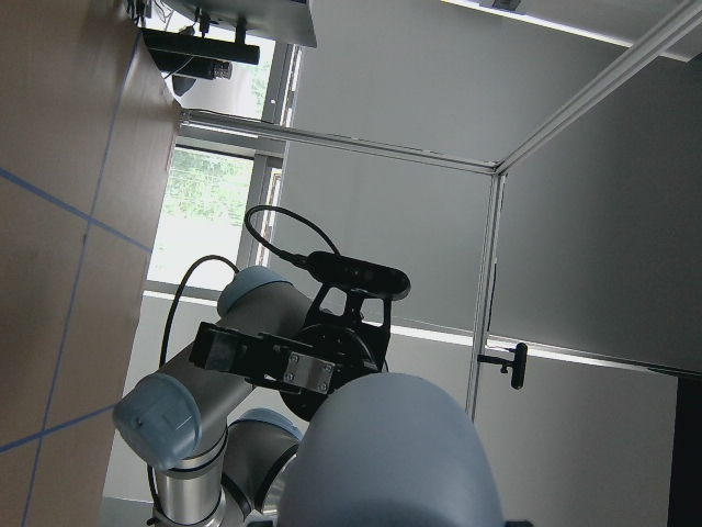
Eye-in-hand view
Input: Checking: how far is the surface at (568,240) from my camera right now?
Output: Somewhere near 2513 mm.
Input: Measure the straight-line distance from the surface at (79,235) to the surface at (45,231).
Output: They're about 118 mm apart.
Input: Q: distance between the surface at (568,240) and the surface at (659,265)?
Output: Approximately 501 mm.
